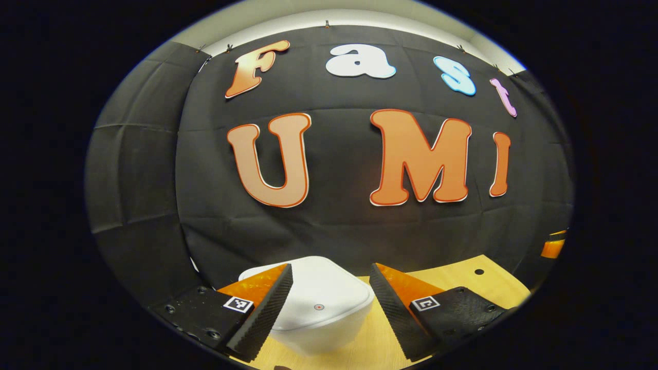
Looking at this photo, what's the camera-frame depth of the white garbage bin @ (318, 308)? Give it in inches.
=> Around 8 in.
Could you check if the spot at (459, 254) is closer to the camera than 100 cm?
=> yes
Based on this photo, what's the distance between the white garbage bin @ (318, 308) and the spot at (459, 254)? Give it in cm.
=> ~73 cm
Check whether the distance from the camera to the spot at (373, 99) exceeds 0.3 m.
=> yes
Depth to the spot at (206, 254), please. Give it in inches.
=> Close to 22 in.
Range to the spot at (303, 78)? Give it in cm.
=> I'd estimate 42 cm.
